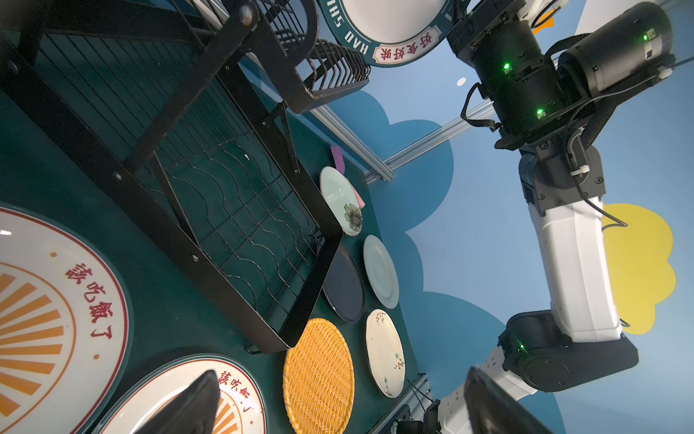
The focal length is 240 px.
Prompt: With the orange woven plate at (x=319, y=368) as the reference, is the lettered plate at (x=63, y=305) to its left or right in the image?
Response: left

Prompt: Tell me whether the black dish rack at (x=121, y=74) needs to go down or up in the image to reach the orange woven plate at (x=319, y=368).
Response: down

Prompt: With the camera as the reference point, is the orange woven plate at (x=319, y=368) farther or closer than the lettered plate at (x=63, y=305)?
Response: farther

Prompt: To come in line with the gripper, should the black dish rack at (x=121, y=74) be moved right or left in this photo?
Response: right

